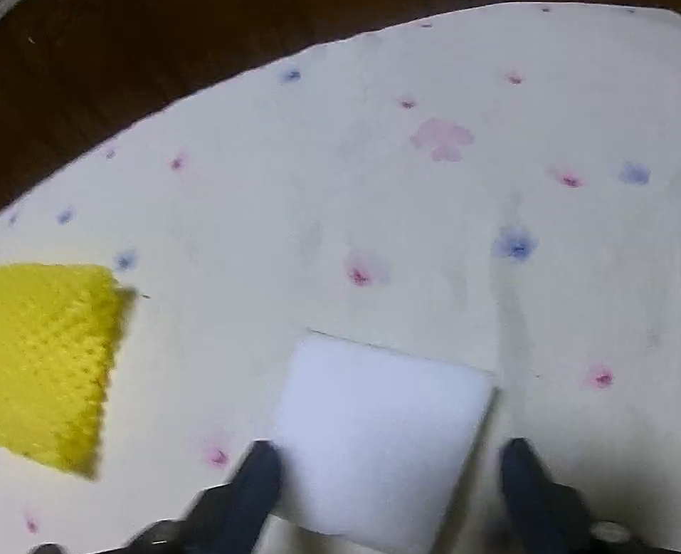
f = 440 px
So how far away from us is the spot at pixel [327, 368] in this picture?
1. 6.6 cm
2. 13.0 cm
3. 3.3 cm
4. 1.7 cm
2.
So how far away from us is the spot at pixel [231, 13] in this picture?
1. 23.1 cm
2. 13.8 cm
1.
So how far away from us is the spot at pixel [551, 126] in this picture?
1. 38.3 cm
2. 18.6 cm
2.
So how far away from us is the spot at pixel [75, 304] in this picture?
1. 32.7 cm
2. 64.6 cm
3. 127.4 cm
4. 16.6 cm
4.
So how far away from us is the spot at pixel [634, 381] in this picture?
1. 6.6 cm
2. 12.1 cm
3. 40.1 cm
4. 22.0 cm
2.
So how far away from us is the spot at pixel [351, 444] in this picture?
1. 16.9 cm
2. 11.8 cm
2.
